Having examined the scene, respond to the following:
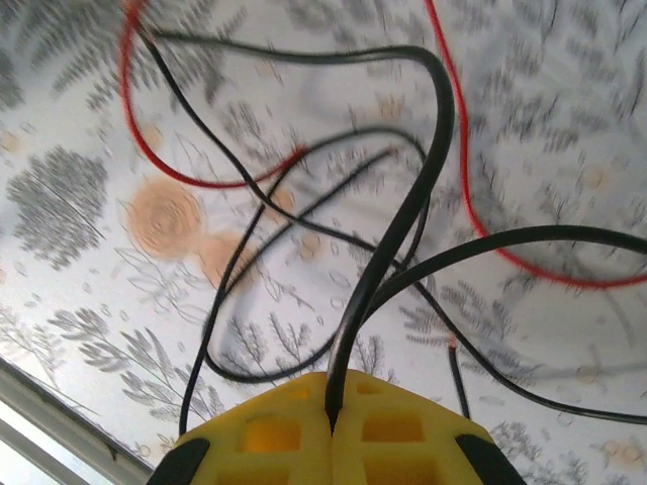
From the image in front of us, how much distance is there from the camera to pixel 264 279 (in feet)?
0.636

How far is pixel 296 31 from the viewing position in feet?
0.621

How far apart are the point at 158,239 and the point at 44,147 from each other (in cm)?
8.0

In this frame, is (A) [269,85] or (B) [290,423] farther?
(A) [269,85]

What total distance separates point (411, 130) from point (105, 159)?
0.155 m

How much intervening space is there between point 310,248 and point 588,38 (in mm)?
157

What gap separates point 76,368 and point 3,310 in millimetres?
52

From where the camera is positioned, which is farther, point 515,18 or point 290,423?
point 515,18

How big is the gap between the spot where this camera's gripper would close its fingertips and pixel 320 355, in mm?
99

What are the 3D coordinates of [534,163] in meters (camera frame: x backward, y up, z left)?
(-0.178, 0.036, -0.095)

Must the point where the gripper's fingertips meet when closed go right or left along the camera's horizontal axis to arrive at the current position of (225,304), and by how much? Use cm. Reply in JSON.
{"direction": "left", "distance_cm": 5.1}

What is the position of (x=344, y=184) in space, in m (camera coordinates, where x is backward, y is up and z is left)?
(-0.188, 0.027, -0.008)

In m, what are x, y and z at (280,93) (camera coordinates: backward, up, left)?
(-0.191, 0.072, 0.022)

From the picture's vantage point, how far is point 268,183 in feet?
0.631

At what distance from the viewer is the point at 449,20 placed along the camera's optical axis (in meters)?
0.181

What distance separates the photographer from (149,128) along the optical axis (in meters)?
0.199

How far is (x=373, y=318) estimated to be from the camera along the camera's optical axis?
18.8 centimetres

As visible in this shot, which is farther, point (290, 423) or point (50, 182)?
point (50, 182)

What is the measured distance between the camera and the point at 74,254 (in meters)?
0.205

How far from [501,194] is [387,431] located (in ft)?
0.459

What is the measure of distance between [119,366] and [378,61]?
200 mm

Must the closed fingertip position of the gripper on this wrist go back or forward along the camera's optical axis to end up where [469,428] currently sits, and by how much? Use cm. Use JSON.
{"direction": "back", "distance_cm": 2.8}

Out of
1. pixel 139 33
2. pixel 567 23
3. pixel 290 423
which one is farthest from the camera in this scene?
pixel 139 33

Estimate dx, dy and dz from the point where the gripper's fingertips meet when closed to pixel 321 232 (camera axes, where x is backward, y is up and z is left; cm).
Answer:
(-9.6, 4.0, 0.3)

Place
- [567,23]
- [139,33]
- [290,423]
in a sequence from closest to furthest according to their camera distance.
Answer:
[290,423] < [567,23] < [139,33]

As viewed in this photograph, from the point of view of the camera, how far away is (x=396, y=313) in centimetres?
18.7

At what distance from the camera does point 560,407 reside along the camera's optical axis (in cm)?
17.8
